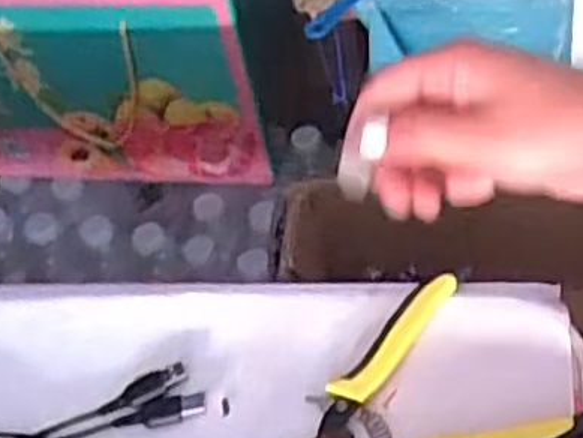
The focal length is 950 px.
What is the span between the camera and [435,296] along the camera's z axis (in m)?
0.507

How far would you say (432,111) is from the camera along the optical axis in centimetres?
39.5

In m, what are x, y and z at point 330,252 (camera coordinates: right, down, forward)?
(0.036, 0.030, 0.840)

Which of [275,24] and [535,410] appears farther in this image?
[275,24]

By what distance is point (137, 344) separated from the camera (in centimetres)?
52.4

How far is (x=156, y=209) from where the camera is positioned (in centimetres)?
100.3

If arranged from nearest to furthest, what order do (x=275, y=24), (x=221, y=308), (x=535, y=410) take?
(x=535, y=410), (x=221, y=308), (x=275, y=24)

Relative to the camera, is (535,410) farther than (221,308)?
No

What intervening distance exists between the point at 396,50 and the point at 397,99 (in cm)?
31.8

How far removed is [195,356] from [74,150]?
51.7 cm

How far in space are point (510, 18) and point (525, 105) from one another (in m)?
0.308

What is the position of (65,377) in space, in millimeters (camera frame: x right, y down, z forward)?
(-118, 83, 522)

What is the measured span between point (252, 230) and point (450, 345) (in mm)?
480

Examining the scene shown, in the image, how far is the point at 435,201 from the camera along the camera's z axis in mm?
422

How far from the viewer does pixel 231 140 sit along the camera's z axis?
924mm

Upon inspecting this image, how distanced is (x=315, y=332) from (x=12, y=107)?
0.543m

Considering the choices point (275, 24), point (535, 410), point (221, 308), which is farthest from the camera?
point (275, 24)

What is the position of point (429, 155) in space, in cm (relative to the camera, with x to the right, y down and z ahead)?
(5.8, -2.7, 39.5)

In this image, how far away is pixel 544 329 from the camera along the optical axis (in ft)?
1.598

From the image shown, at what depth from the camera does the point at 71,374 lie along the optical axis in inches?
20.54

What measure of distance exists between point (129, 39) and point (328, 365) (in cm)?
46.0

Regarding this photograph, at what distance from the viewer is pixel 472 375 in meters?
0.480
